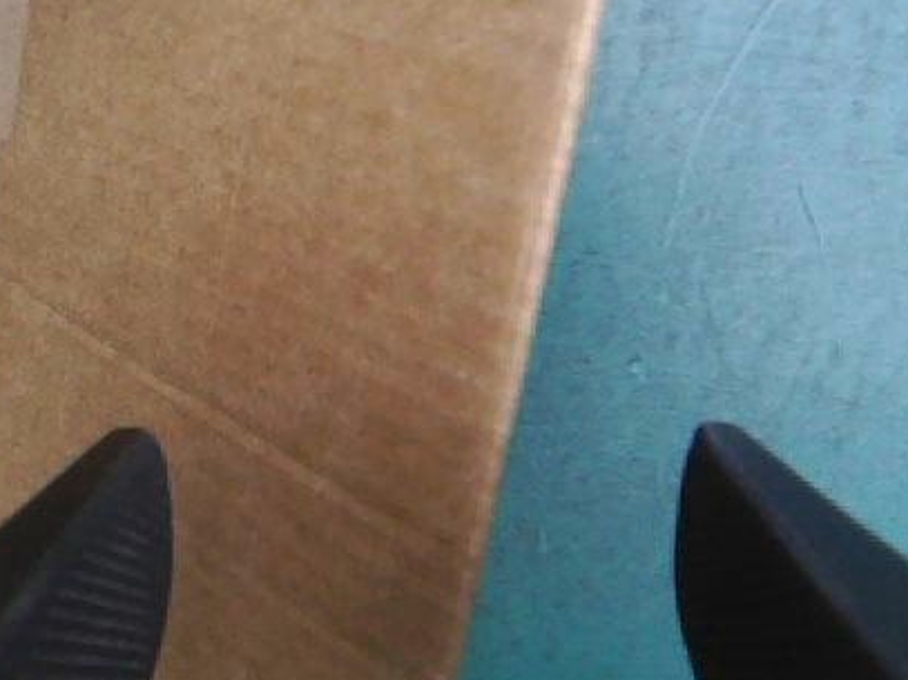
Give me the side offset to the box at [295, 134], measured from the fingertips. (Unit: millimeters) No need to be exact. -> 14 mm left.
